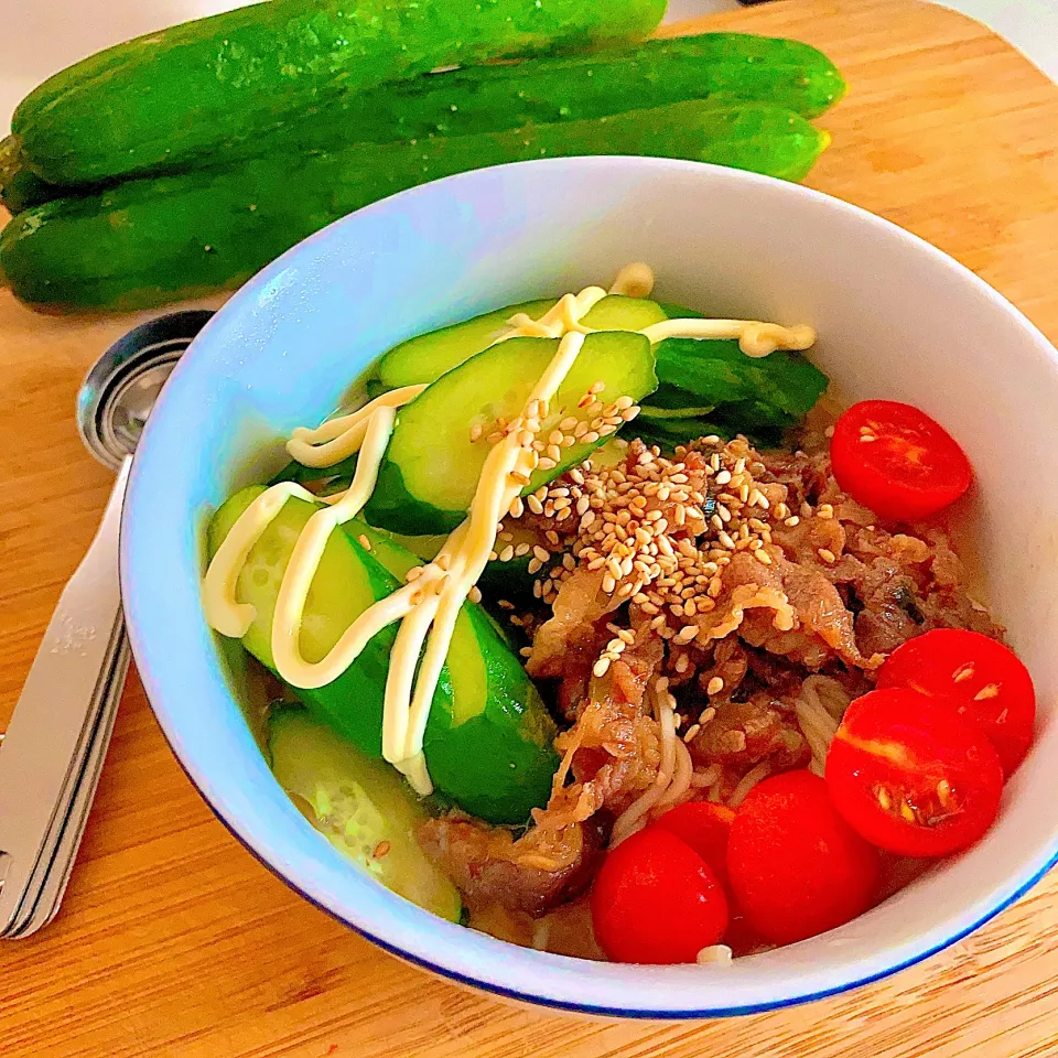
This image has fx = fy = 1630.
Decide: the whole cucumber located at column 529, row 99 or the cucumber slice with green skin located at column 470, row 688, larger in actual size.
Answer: The whole cucumber is physically larger.
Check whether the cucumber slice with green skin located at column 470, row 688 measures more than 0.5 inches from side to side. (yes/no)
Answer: Yes.
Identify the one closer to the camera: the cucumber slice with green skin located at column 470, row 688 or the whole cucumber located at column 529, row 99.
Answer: The cucumber slice with green skin sits closer.
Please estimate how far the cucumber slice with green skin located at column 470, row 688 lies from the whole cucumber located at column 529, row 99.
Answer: roughly 6.1 inches
